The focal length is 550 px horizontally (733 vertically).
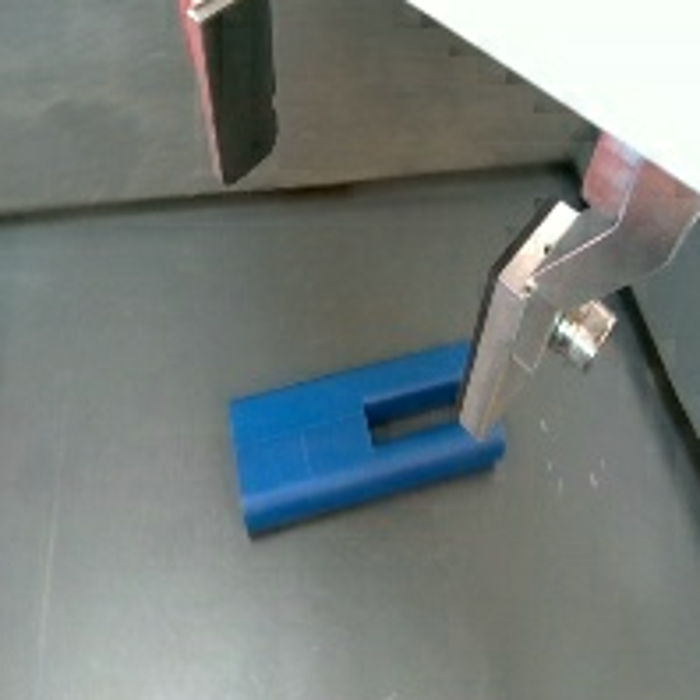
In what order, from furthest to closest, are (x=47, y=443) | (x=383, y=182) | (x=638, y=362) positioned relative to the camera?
1. (x=383, y=182)
2. (x=638, y=362)
3. (x=47, y=443)

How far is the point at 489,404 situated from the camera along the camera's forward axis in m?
0.127

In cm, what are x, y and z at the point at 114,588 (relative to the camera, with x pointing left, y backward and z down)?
(8.3, -18.9, 6.3)

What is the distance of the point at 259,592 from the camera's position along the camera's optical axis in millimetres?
192

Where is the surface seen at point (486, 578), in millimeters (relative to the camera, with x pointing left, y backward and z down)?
(-49, -200, 62)

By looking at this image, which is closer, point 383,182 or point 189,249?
point 189,249

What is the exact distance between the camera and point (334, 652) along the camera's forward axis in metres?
0.185

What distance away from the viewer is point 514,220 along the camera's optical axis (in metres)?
0.283

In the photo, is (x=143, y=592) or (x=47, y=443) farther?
(x=47, y=443)

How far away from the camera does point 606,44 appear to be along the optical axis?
0.065 m

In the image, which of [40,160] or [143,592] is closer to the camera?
[143,592]

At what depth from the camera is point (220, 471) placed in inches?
8.35

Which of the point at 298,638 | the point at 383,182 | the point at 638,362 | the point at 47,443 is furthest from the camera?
the point at 383,182

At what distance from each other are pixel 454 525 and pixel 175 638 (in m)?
0.105

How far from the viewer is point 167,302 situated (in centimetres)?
24.9

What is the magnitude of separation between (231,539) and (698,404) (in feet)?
0.610

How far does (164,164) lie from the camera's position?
26.5 centimetres

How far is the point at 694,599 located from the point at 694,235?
11.4cm

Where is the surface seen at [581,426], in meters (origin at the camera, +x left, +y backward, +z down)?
(-0.096, -0.231, 0.024)

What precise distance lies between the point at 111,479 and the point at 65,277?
0.087 meters

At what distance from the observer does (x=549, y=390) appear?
0.781 feet

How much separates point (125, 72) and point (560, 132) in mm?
217

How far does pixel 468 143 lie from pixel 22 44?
8.49 inches
